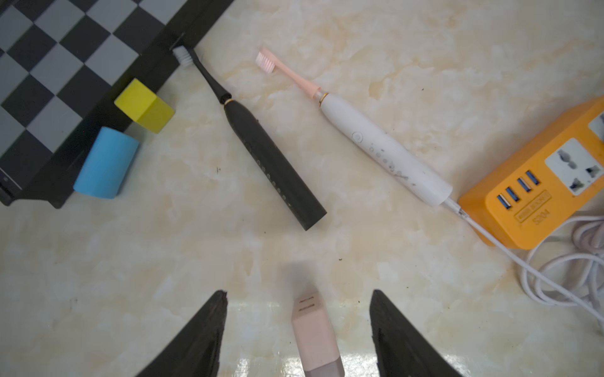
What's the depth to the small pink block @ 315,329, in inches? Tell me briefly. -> Relative to the camera, the small pink block @ 315,329 sits at a depth of 5.8 inches.
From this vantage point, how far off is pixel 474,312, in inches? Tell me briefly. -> In this image, the depth of pixel 474,312 is roughly 7.1 inches.
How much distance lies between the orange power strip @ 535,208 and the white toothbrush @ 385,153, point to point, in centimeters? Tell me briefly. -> The distance of the orange power strip @ 535,208 from the white toothbrush @ 385,153 is about 11.9 centimeters.
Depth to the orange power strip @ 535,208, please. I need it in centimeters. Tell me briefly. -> The orange power strip @ 535,208 is at a depth of 16.5 centimeters.
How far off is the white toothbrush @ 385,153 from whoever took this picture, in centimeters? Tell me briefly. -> From where the picture was taken, the white toothbrush @ 385,153 is about 18.5 centimeters away.
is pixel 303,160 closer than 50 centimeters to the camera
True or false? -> True.
